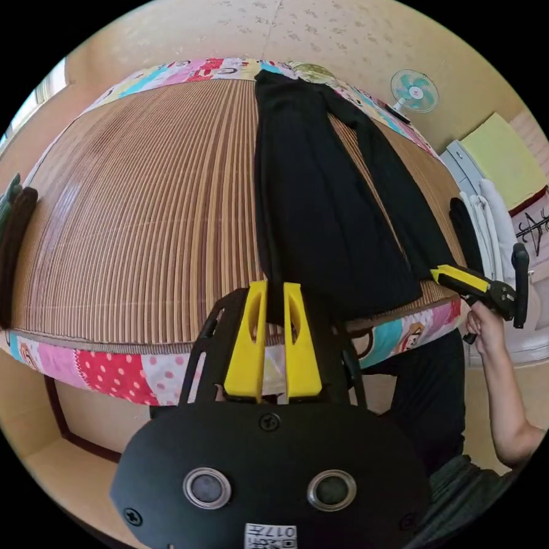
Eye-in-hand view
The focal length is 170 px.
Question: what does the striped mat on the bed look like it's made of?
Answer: Bamboo or similar thin slats

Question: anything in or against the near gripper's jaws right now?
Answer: The yellow jaws are at the edge of the black garment.

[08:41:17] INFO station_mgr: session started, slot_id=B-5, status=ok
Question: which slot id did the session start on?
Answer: The session started on slot B-5.

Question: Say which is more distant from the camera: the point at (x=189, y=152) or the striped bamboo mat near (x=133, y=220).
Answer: point at (x=189, y=152)

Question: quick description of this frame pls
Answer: A person with hand-held yellow-jawed grippers is handling a black garment laid on a striped mat over a bed with a colorful patterned sheet, with a fan in the background.

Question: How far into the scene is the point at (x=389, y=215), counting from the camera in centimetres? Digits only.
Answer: 26.3

